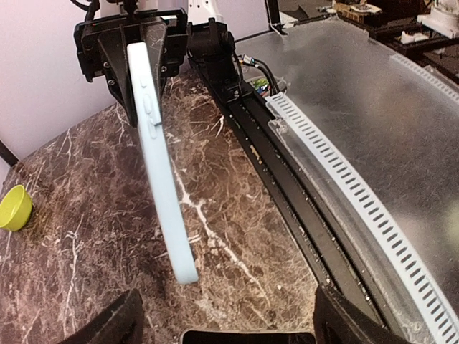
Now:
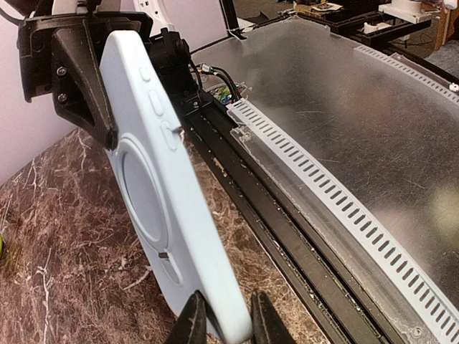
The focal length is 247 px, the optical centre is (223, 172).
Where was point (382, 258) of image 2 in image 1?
[394, 255]
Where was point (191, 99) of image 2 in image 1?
[232, 88]
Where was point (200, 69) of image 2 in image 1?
[241, 60]
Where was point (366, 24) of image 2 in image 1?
[403, 32]
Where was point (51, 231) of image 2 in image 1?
[85, 198]
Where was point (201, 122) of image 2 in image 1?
[240, 110]
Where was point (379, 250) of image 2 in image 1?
[392, 247]
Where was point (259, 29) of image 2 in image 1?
[300, 26]
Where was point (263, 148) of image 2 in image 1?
[297, 142]
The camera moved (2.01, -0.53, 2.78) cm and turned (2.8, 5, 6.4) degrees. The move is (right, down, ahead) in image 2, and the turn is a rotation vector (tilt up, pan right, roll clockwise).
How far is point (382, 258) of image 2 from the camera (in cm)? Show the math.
In image 1: (394, 255)
Lens distortion: too large to triangulate
Estimated depth ≈ 21.8 cm
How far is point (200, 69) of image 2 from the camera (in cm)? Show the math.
In image 1: (241, 60)
Lens distortion: too large to triangulate
Estimated depth ≈ 53.8 cm
